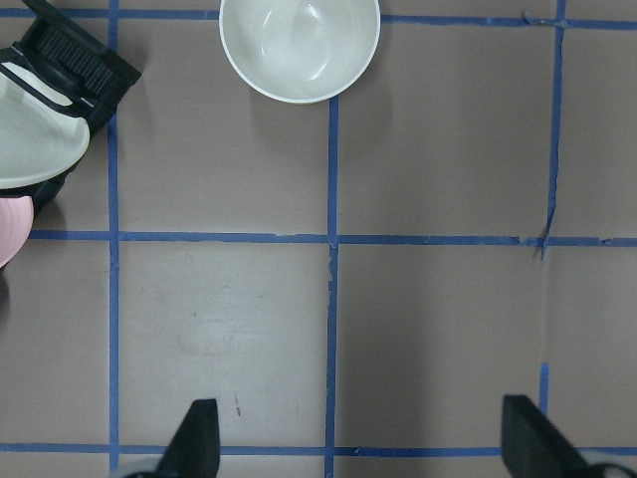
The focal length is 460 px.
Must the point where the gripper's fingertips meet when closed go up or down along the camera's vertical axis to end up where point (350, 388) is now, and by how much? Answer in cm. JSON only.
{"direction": "down", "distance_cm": 10.8}

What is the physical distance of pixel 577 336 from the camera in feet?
1.70

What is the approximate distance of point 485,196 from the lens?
50.7cm

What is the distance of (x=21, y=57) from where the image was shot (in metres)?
0.46

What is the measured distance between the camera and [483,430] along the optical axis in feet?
1.71

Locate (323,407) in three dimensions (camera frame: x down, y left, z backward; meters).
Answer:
(0.187, -0.003, -0.517)

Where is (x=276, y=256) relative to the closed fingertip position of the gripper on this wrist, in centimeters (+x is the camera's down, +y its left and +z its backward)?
(-4.0, 6.2, -34.7)

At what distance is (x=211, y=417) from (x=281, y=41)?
43.7 cm

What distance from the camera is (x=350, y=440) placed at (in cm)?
51.9

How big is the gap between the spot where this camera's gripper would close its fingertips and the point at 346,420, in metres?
0.39

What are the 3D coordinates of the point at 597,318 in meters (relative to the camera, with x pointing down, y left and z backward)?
(0.087, -0.310, -0.516)

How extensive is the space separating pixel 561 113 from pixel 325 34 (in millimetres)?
270

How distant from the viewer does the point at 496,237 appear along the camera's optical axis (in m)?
0.51

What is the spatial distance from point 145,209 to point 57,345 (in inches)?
7.07

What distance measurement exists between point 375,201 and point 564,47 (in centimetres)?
26.5

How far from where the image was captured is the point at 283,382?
515 millimetres

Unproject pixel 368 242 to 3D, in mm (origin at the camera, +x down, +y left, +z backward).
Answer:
(2, -52, -508)

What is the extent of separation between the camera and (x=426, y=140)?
0.50 metres

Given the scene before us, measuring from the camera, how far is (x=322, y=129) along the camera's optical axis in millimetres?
501

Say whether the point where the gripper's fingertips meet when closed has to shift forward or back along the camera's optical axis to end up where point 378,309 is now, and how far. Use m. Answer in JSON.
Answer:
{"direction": "forward", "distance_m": 0.352}

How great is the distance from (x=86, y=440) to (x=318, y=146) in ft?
1.37

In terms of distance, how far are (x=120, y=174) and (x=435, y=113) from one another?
34.8 centimetres
